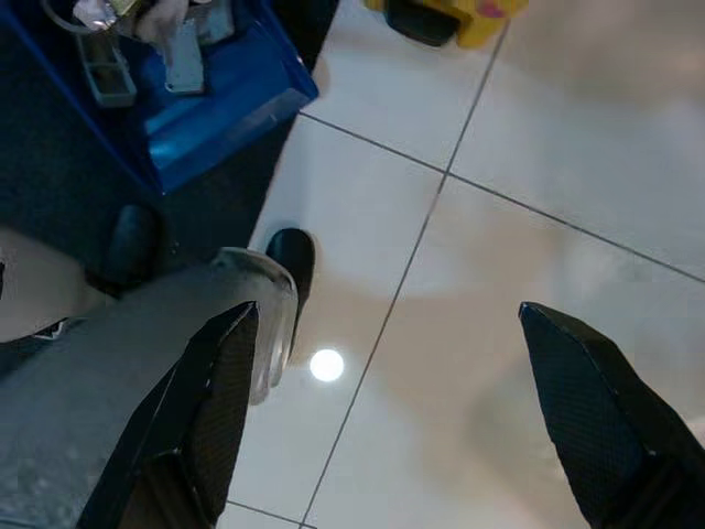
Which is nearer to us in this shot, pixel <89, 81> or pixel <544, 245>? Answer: pixel <89, 81>
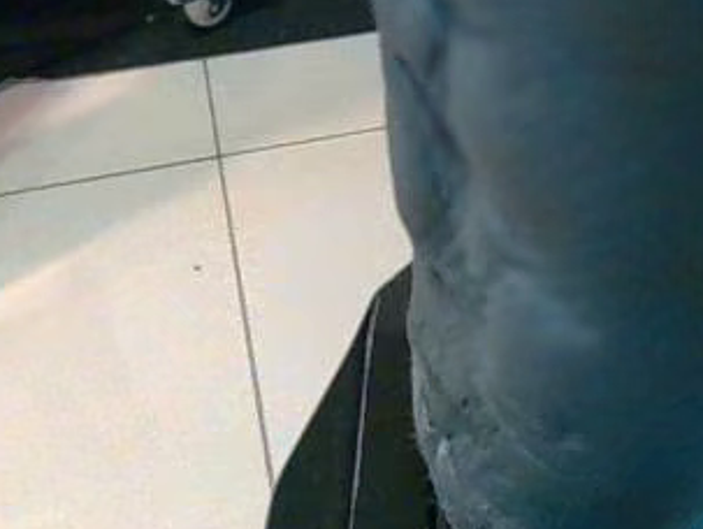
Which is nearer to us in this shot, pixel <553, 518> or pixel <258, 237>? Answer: pixel <553, 518>
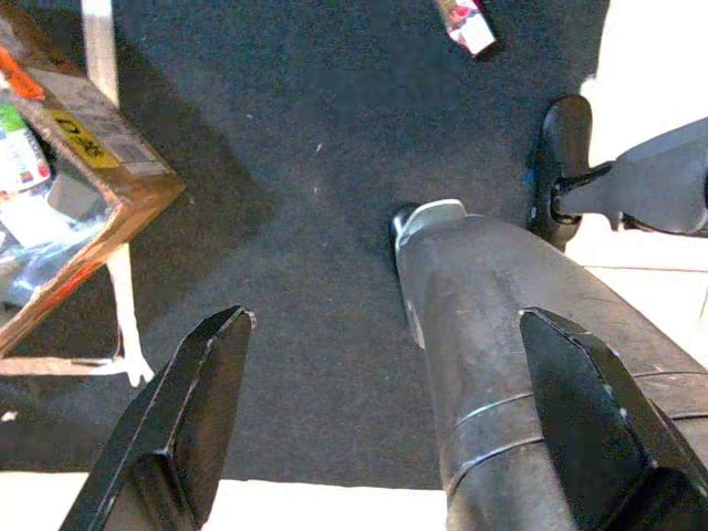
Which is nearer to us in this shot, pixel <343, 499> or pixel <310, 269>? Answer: pixel <310, 269>
